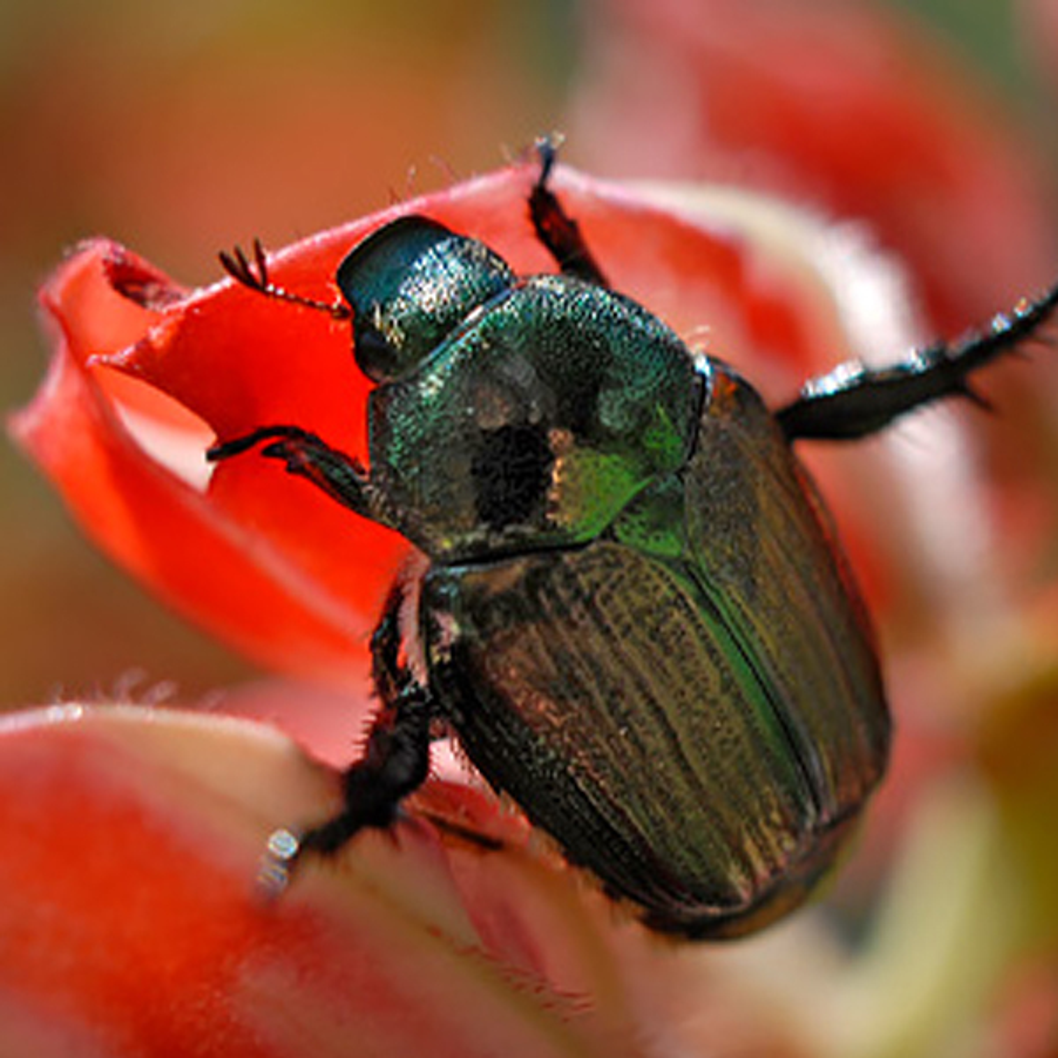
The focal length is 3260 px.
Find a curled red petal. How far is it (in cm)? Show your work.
Position in the image: (311, 383)
Endpoints: (57, 482), (854, 263)
Size in pixels = √((854 − 57)² + (482 − 263)²) = 827 px
Real size ≈ 1.2 cm
Distance = focal length × real size ÷ size in pixels = 3260 × 1.2 ÷ 827 = 4.7 cm
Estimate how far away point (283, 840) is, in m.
0.043
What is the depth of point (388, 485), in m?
0.047
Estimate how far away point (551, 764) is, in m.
0.045
